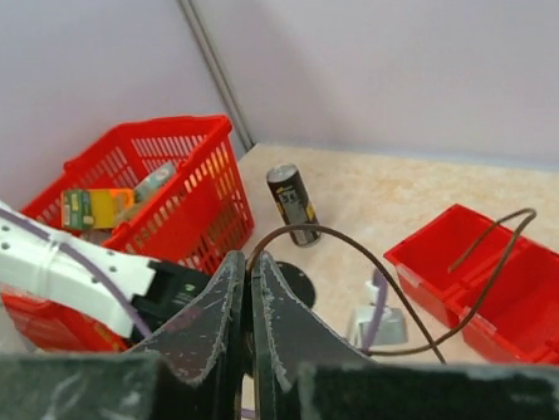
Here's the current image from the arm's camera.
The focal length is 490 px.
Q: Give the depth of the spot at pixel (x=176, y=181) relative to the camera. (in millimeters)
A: 751 mm or so.
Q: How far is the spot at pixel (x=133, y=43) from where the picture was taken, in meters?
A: I'd estimate 1.025 m.
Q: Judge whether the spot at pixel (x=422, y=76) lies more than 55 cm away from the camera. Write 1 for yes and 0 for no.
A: 1
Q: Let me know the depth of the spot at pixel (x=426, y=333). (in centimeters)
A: Estimated at 65.9 cm.
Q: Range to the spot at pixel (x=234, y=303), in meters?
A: It's 0.102 m away.
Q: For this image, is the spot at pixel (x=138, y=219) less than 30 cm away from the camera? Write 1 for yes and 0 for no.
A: 0
